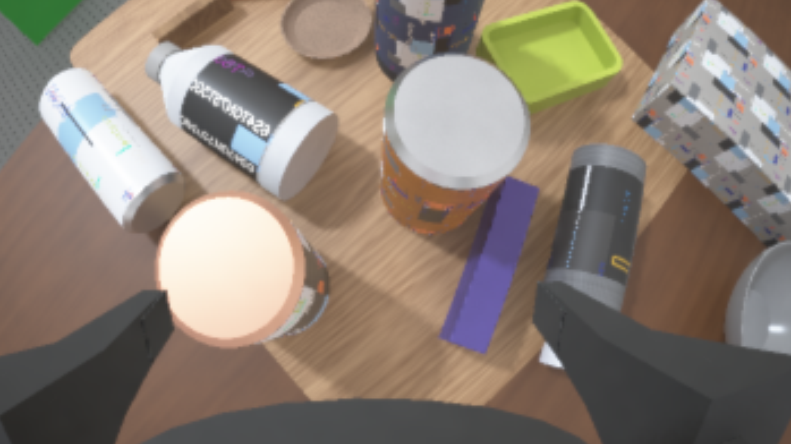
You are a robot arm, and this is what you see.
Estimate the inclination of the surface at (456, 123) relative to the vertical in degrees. 90
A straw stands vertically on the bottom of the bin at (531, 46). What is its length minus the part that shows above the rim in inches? 0.8
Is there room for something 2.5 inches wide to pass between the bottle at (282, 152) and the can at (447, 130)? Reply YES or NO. NO
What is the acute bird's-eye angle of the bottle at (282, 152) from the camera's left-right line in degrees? 33
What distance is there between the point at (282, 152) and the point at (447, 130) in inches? 4.1
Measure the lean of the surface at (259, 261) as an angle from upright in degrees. 90
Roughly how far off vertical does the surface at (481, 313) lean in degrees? 90
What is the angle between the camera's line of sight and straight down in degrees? 11
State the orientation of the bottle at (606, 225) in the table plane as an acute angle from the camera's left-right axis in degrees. 72
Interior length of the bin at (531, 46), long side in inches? 3.6
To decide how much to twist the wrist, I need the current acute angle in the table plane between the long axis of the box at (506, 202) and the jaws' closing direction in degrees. 67
